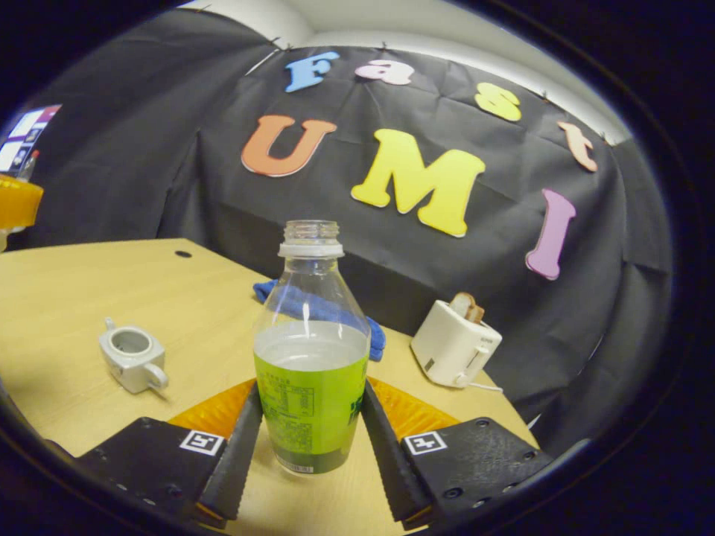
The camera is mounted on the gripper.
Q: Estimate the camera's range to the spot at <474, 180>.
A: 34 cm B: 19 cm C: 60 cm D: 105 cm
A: C
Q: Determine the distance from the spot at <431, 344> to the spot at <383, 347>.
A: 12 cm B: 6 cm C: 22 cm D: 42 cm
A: A
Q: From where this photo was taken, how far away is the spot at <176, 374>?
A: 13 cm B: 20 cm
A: B
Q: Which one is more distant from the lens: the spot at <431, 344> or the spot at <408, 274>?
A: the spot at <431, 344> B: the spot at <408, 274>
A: B
